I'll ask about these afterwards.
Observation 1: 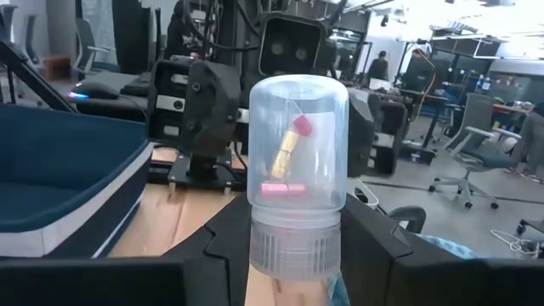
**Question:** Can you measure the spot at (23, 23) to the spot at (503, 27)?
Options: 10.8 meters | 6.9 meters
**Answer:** 6.9 meters

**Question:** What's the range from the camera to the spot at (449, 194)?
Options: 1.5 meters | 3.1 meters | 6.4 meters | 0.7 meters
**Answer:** 3.1 meters

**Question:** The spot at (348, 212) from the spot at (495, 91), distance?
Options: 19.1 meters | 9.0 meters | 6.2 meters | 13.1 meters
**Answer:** 6.2 meters

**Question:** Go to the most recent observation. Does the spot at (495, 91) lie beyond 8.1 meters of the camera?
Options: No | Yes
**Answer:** No

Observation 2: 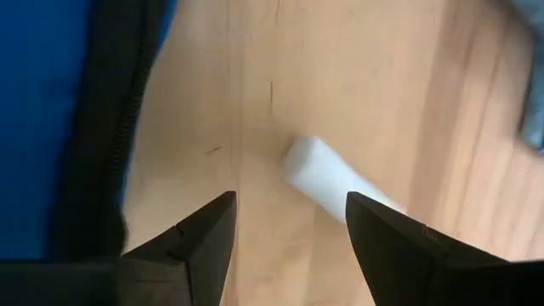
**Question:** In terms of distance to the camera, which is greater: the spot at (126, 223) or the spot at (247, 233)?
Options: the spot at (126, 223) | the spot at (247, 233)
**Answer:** the spot at (247, 233)

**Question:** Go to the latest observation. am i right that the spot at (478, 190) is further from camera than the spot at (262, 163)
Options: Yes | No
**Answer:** Yes

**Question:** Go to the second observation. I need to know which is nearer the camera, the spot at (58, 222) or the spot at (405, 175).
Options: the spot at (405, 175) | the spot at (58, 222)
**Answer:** the spot at (58, 222)

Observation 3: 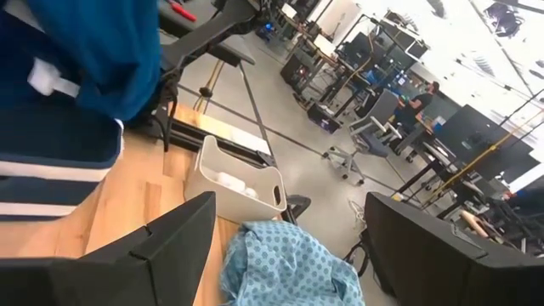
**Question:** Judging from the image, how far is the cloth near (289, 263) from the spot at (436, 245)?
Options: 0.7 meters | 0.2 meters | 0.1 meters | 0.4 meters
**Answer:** 0.4 meters

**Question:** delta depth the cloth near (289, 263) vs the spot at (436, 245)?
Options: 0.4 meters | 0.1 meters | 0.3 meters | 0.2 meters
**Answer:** 0.4 meters

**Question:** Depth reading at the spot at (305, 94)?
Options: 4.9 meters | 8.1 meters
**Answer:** 4.9 meters

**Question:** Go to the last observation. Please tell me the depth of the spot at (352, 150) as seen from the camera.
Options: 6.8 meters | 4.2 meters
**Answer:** 4.2 meters

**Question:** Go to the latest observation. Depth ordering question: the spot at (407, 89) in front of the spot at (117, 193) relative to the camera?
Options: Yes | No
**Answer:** No

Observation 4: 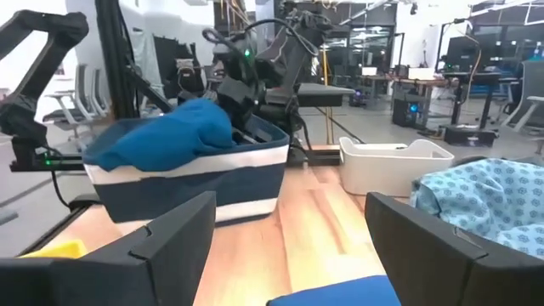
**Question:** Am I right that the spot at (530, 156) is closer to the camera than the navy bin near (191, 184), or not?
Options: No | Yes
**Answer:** No

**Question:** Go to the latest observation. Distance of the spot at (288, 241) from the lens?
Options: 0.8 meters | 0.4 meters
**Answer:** 0.4 meters

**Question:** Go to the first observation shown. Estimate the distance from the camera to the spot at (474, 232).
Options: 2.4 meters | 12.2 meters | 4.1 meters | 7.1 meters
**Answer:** 2.4 meters

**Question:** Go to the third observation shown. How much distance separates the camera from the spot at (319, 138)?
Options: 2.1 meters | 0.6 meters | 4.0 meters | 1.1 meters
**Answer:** 4.0 meters

